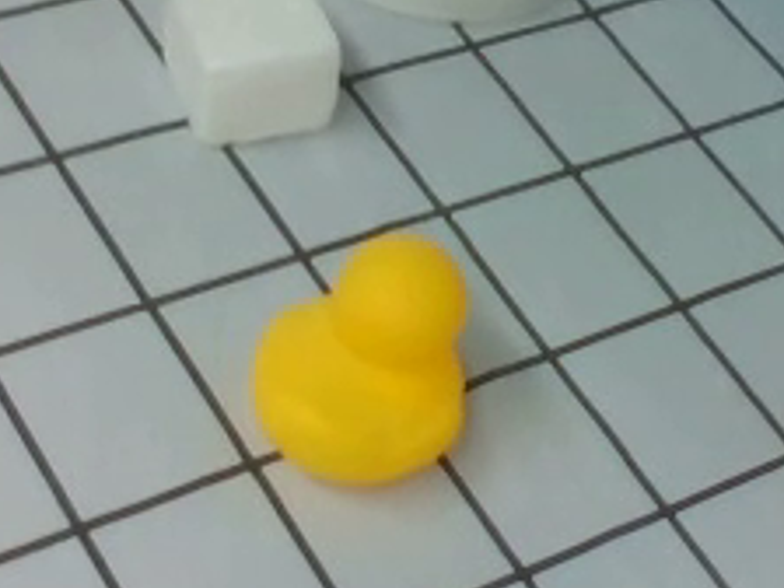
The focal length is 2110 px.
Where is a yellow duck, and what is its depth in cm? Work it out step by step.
Location: (362, 379)
Edge pixels: (358, 250), (358, 484)
Size in pixels = 484 − 250 = 234 px
Real size ≈ 5.0 cm
Depth = focal length × real size ÷ size in pixels = 2110 × 5.0 ÷ 234 = 45.1 cm
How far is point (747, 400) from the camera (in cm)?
50.2
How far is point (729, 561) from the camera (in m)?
0.467
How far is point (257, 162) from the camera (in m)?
0.518
